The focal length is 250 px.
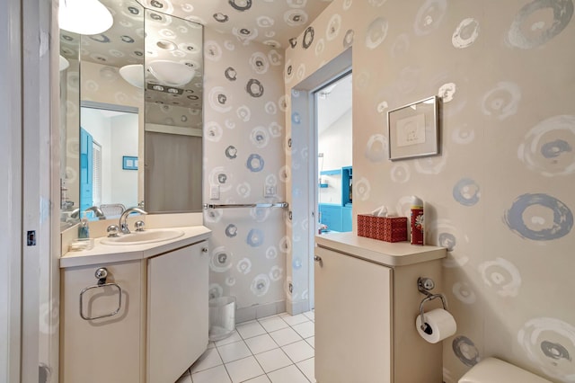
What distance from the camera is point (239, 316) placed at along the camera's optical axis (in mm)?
2117

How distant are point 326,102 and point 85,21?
2985 millimetres

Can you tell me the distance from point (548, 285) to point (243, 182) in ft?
6.00

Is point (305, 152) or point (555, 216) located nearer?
point (555, 216)

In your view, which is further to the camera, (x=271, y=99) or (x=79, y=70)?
(x=271, y=99)

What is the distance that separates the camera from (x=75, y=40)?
142cm

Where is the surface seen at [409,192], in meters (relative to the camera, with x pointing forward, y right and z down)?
(1.22, 0.59, 0.01)

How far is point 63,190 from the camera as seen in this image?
1.22 m

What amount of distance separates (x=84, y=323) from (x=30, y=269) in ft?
1.09

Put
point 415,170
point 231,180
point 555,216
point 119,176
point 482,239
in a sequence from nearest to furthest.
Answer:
point 555,216
point 482,239
point 415,170
point 119,176
point 231,180

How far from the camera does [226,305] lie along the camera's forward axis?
75.9 inches

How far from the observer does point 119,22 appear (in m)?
1.70

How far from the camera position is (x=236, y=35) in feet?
6.83

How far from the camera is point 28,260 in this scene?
909 millimetres

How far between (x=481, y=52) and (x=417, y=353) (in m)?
1.18

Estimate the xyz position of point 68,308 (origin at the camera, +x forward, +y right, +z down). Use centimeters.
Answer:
(105, -91, 49)

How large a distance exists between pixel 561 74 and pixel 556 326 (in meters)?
0.77

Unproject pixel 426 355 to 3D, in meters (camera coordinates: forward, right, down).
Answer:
(1.03, 0.56, 0.66)

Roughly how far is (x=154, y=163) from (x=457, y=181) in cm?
186

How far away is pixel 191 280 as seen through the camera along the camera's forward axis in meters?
1.49

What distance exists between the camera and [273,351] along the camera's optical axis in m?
1.73

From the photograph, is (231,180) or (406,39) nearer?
(406,39)

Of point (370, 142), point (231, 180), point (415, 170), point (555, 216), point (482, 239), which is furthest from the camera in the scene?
point (231, 180)
